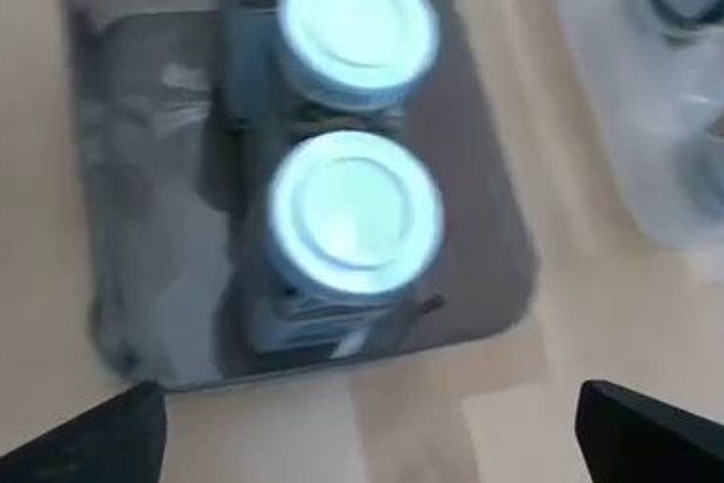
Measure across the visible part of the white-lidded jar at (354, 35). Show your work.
True size ≈ 4.6 cm
Edge pixels: (280, 35), (437, 35)
Size in pixels = 437 − 280 = 157 px
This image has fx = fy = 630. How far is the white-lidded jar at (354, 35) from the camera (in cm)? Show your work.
Distance from the camera = focal length × true size ÷ size in pixels = 630 × 4.6 ÷ 157 = 18.5 cm
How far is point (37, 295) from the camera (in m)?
0.258
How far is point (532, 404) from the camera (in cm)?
28.5
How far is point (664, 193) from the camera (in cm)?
33.0
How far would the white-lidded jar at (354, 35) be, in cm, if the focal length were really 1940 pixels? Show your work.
Distance from the camera = focal length × true size ÷ size in pixels = 1940 × 4.6 ÷ 157 = 56.8 cm
